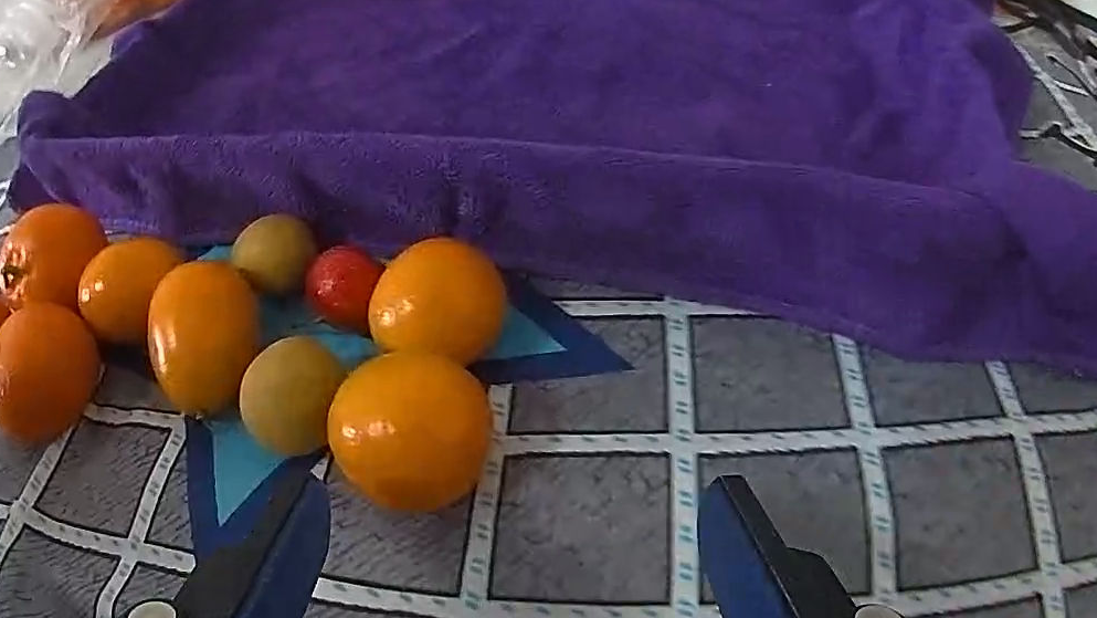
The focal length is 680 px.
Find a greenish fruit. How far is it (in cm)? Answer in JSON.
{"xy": [292, 383], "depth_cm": 14.8}
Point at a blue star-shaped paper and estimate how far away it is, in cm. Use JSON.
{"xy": [544, 342], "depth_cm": 16.8}
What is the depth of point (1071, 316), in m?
0.126
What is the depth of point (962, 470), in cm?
12.6
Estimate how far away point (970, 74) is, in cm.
16.3
